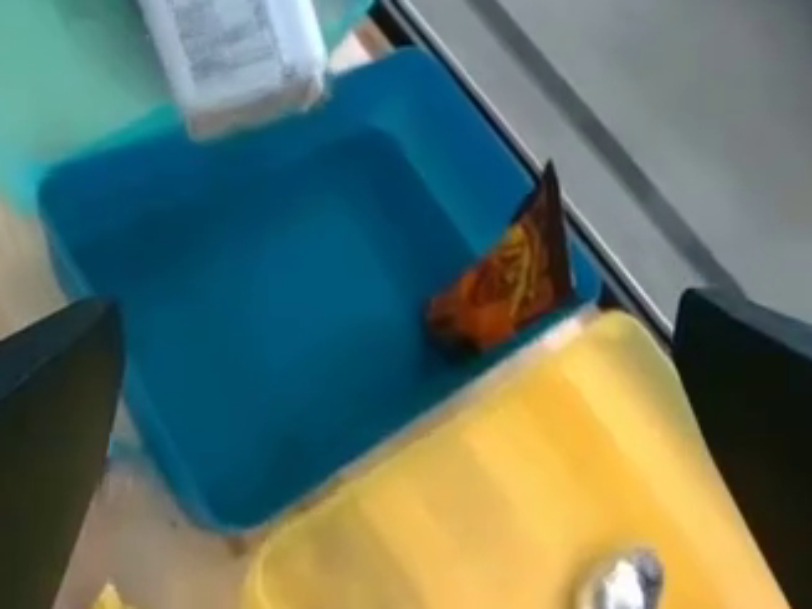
Q1. Left or right: which way does the blue bin at 274,316 travel to reach the orange packet at 505,284 in this shot?
A1. right

Q2. Direction check: does moving the yellow bin at 497,503 to the blue bin at 274,316 mean going left or right in the image?
A2. left

Q3. In this photo, which way must the orange packet at 505,284 travel vertically to reach the yellow bin at 497,503: up or down?
A3. down

Q4. Say the robot moves its gripper 0.2 meters forward in the direction it's pointing. Would the fingertips end up short of where they'd be level with the orange packet at 505,284? Yes or no?
A4. yes

